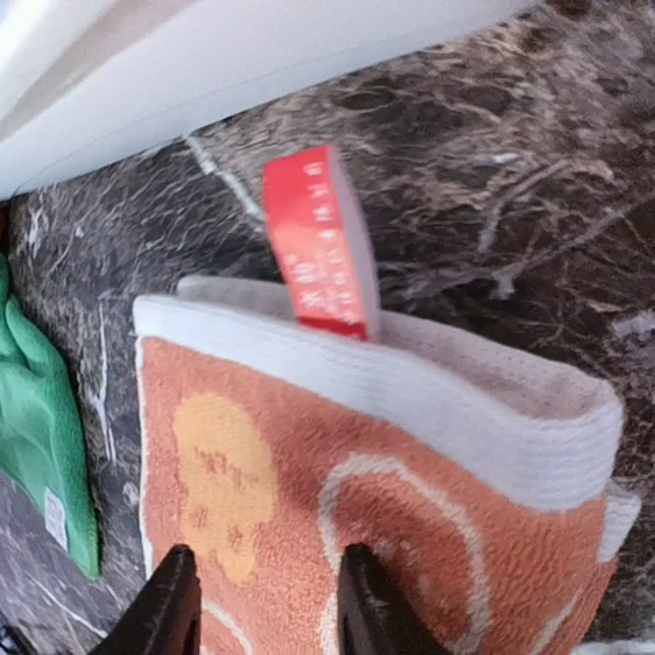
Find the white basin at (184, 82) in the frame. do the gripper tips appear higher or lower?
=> lower
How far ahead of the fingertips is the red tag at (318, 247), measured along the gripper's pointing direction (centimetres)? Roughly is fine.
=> 2
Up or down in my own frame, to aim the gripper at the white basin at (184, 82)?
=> up
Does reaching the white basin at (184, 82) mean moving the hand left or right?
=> left
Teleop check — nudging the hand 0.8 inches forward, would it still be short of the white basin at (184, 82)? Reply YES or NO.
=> YES
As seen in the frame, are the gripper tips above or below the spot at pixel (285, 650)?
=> above
